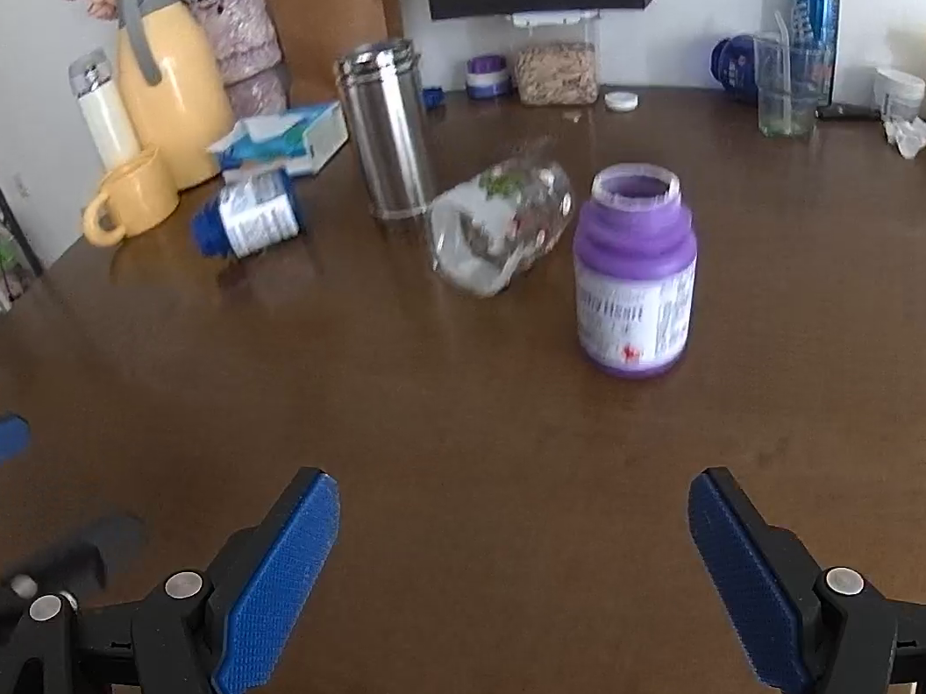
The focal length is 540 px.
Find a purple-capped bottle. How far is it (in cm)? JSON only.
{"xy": [637, 244], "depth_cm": 23.7}
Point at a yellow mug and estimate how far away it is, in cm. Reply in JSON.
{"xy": [135, 196], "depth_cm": 50.7}
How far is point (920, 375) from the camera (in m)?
0.25
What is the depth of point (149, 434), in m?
0.29
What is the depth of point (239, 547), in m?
0.08
